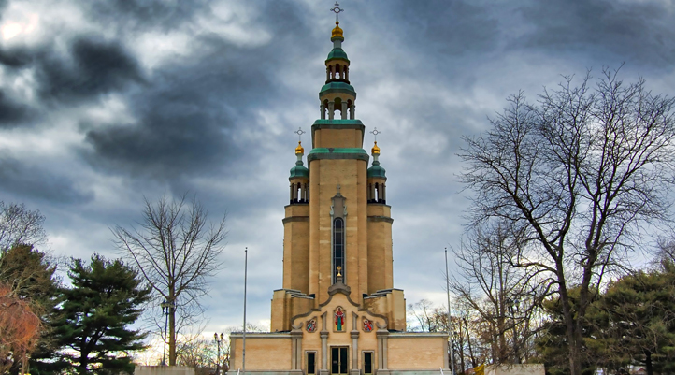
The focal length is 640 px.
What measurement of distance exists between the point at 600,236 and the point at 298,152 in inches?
1528

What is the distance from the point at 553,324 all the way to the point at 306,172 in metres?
36.1

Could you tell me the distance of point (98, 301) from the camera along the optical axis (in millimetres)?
38188

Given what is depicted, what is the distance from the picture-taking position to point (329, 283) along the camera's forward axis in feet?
147

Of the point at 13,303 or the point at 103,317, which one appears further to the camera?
the point at 103,317

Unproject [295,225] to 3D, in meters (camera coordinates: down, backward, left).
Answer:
(2.93, -49.09, 3.18)

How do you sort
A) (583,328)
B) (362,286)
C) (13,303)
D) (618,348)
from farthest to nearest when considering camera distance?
(362,286) > (583,328) > (13,303) > (618,348)

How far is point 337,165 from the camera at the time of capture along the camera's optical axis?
47656 millimetres

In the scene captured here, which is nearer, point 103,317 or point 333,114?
point 103,317

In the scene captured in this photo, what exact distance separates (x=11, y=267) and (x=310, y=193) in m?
20.6

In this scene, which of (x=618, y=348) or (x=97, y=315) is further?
(x=97, y=315)

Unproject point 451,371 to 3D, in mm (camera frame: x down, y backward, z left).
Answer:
(11064, -38562, -6824)

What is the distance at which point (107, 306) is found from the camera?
1470 inches

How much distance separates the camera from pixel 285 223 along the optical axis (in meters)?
49.6

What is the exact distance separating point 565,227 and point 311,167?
32720 millimetres

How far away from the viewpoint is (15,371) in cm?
3503

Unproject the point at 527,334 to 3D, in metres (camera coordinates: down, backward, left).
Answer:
(3.88, -16.98, -5.03)

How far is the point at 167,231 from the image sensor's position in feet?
107

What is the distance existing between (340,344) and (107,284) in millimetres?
14699

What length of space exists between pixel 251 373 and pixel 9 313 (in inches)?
657

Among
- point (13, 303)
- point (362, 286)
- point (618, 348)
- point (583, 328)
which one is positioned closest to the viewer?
point (618, 348)

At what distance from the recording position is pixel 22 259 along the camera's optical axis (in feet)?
121

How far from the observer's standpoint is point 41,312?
3166cm
